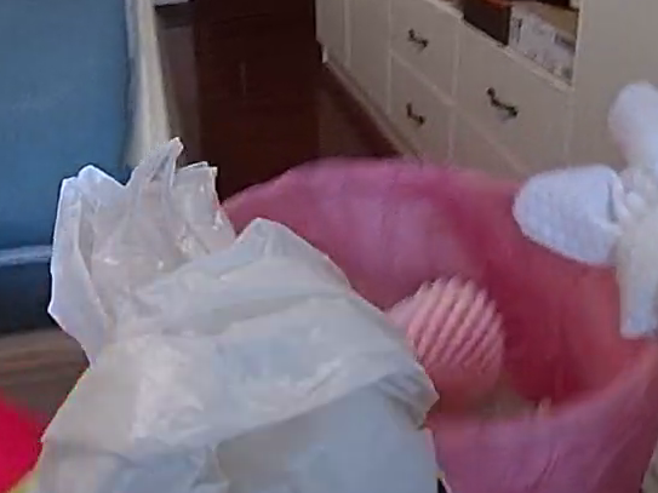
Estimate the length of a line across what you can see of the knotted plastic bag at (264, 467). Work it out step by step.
Real size ≈ 5.4 cm
Edges: (43, 439), (436, 489)
Size in the image = √((436 − 43)² + (489 − 439)²) = 396 px
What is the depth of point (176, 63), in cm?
315.8
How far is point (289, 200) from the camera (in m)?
0.409
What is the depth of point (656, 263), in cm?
15.8
